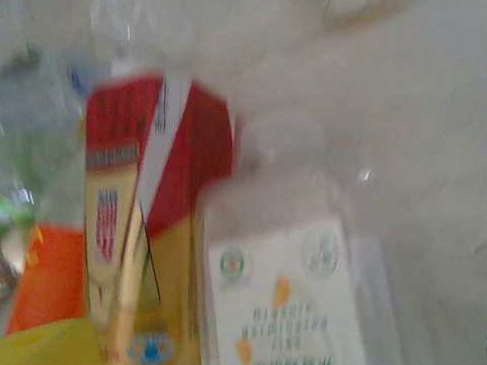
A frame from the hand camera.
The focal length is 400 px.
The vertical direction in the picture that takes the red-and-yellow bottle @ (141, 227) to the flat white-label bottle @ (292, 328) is down.
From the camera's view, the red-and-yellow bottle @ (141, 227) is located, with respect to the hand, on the left.
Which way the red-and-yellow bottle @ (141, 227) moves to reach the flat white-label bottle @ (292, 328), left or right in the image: right.
